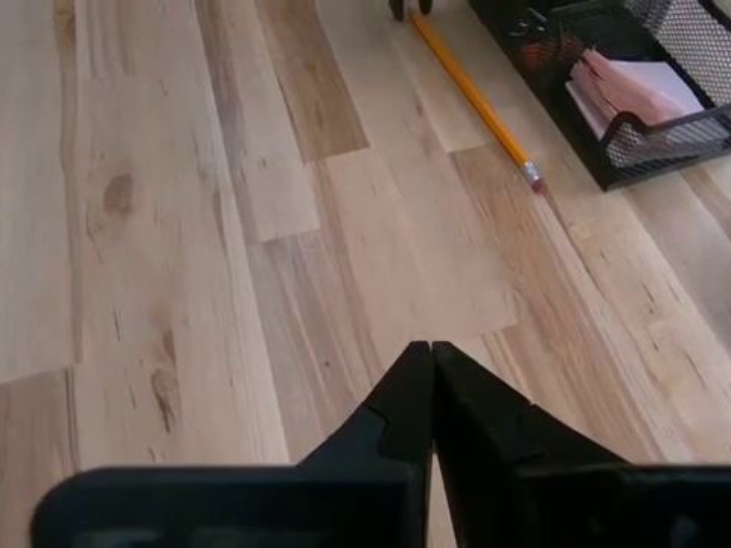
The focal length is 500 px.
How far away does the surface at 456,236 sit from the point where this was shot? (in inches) Somewhere near 10.8 in.
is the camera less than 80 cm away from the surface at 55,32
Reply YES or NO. YES
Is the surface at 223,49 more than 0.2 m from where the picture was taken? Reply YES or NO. YES
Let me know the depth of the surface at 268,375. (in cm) Maybe 24.0 cm.
